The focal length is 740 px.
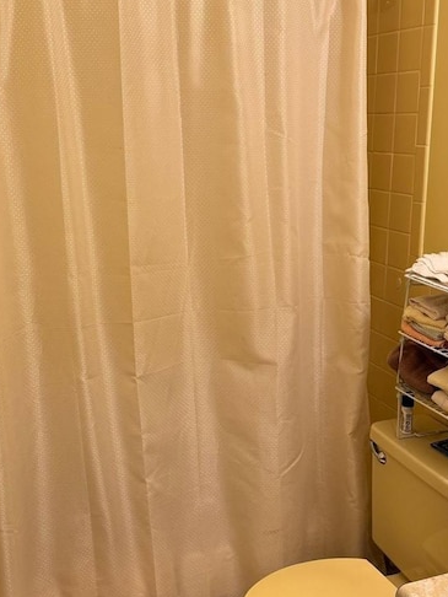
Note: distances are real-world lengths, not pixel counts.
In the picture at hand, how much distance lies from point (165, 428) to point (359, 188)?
0.82 m

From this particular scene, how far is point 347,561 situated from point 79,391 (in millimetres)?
817

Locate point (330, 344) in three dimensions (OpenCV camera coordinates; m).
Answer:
(0.30, 0.13, 2.10)

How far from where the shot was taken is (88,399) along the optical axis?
1.89 metres

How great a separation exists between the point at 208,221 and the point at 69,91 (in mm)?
468

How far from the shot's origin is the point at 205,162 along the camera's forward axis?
1.89 meters

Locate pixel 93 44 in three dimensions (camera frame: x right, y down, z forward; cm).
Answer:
(-30, -59, 174)

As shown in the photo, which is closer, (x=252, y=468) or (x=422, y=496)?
(x=422, y=496)

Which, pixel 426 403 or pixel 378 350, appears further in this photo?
pixel 378 350

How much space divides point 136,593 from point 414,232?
4.15ft

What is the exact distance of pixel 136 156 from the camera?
71.6 inches

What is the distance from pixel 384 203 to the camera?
6.95 feet

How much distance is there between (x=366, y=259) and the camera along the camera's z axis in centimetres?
203

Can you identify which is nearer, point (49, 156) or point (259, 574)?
point (49, 156)

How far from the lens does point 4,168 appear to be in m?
1.72

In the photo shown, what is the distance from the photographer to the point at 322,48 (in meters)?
1.92

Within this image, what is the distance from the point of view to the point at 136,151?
182 centimetres

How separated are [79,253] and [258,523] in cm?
93

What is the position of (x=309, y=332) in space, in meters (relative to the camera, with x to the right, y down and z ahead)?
(0.24, 0.10, 2.08)

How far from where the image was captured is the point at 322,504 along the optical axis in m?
2.21

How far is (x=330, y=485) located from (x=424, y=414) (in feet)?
1.29
